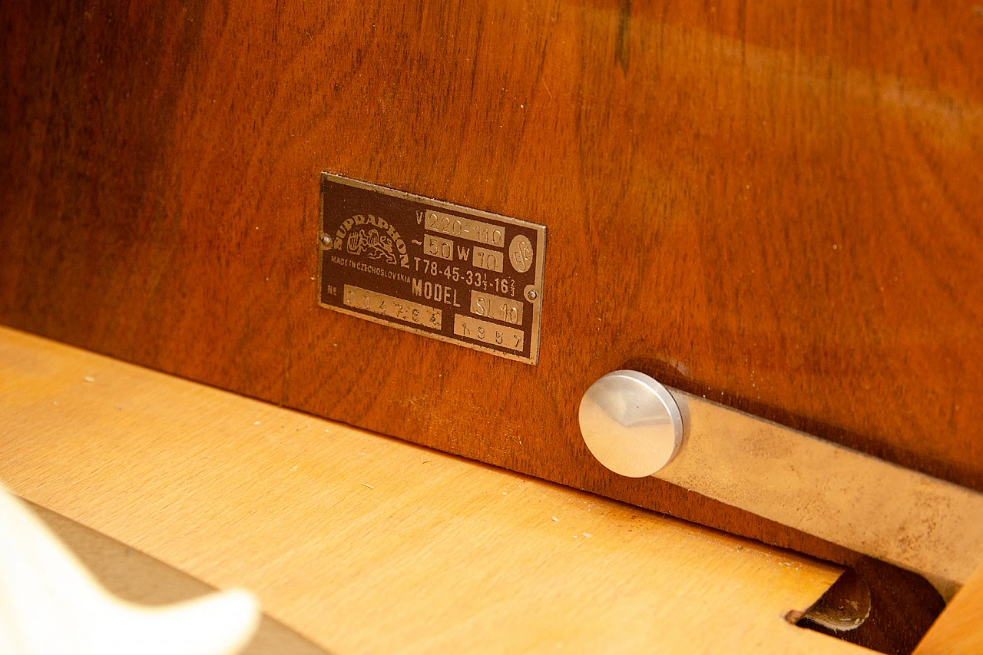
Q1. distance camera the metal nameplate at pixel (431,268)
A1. Close to 0.351 m.

